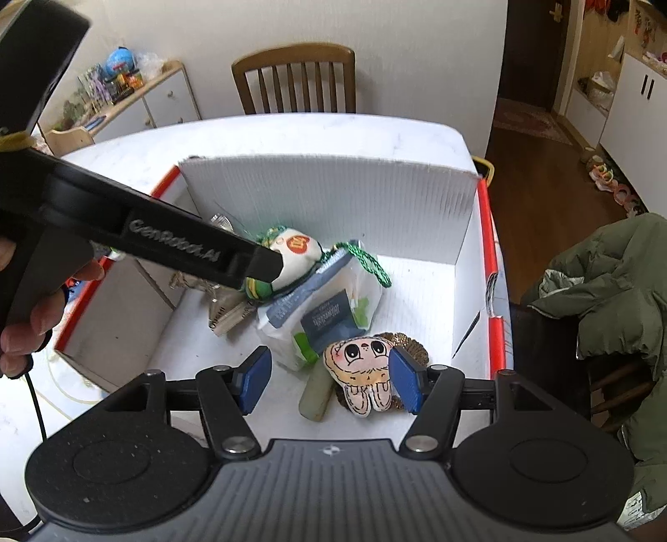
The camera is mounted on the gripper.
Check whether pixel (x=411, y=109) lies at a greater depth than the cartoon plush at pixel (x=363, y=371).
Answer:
yep
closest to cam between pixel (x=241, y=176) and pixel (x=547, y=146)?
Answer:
pixel (x=241, y=176)
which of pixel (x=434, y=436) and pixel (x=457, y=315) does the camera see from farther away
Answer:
pixel (x=457, y=315)
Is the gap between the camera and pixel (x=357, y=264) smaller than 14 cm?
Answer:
nope
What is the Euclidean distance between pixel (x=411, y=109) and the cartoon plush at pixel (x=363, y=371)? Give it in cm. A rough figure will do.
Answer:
roughly 119 cm
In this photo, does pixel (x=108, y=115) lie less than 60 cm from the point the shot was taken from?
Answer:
nope
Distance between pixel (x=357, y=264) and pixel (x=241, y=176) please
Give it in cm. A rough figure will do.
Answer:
roughly 14 cm
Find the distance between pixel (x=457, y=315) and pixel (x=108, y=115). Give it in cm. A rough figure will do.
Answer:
roughly 115 cm
